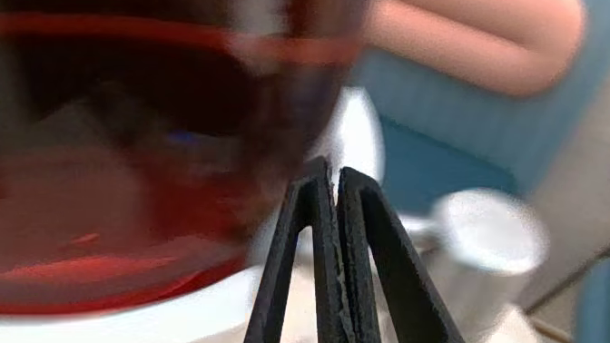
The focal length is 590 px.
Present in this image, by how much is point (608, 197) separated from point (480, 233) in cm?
120.3

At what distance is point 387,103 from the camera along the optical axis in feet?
4.12

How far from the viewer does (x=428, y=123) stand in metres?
1.23

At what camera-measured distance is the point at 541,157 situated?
118.1cm

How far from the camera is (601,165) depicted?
116.5 centimetres

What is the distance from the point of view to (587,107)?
1.09 metres

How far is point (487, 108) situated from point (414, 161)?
0.551 feet

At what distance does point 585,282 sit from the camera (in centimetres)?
112.1

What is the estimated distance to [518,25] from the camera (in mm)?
1023

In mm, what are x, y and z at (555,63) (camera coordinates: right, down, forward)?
(427, -182, 1042)

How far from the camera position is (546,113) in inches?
44.41

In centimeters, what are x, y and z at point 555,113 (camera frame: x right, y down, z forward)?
(46.1, -10.5, 112.2)

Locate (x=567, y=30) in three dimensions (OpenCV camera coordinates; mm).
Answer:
(430, -231, 1007)

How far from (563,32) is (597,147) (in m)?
0.26

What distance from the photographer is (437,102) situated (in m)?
1.20
